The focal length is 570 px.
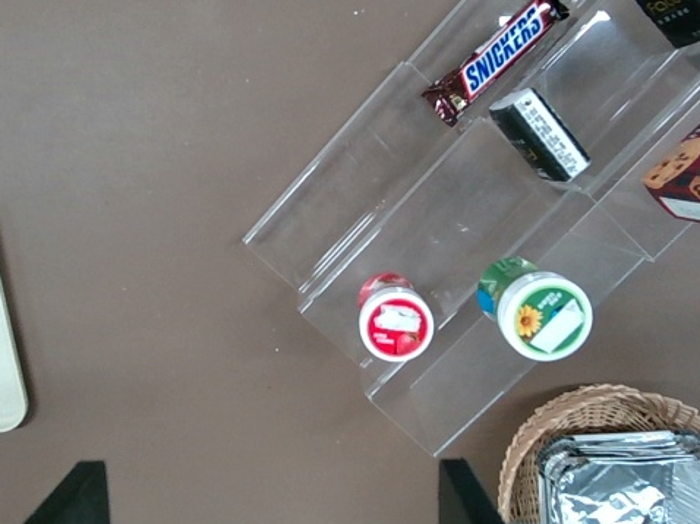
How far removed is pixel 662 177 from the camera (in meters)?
0.41

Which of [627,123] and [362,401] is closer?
[627,123]

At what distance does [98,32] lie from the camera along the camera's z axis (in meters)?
0.54

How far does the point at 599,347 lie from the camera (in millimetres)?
603

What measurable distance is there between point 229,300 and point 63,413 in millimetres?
231

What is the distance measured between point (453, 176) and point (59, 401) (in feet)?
1.60

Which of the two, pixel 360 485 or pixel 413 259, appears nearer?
pixel 413 259

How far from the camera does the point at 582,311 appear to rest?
1.166 ft

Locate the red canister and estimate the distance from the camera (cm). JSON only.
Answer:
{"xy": [393, 318], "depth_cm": 41.8}

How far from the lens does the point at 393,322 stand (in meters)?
0.42

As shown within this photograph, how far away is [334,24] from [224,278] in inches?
10.82

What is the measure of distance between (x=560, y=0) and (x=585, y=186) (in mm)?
213

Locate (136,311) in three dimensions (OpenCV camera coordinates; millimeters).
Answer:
(-227, 52, 585)

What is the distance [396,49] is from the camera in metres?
0.55

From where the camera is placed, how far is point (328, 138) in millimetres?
561

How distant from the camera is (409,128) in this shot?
561mm

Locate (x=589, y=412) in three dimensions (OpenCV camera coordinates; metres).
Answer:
(0.240, 0.151, 0.580)

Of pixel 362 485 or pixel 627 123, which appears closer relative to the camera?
pixel 627 123
